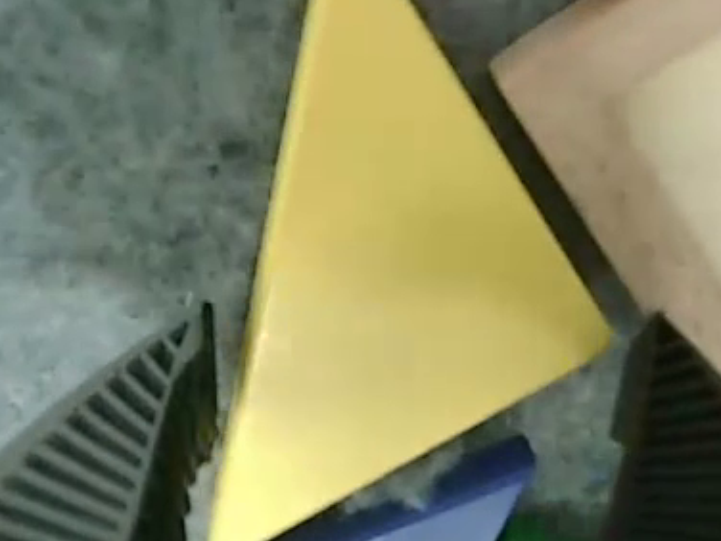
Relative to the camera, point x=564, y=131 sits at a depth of 111 mm.
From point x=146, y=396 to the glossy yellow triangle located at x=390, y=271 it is 36 mm.
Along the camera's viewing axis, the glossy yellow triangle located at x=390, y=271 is 117 mm out.
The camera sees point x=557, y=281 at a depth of 121 mm.
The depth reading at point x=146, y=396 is 103 mm.
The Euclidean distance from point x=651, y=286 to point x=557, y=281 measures 14 mm.
